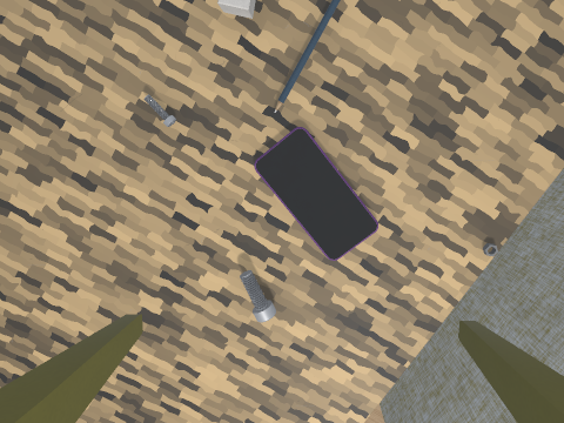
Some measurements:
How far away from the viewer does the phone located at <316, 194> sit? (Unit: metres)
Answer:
about 0.388 m
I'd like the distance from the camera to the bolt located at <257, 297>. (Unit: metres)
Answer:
about 0.408 m
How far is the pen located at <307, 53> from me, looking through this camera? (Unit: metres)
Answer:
about 0.357 m
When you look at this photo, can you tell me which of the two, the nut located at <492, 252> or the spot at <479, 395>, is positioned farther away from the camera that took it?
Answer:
the spot at <479, 395>
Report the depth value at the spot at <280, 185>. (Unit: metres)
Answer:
about 0.388 m
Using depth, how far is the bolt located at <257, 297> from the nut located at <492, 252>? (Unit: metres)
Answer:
about 0.270 m
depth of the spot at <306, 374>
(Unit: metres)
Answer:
about 0.449 m
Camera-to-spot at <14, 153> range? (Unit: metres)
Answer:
about 0.404 m
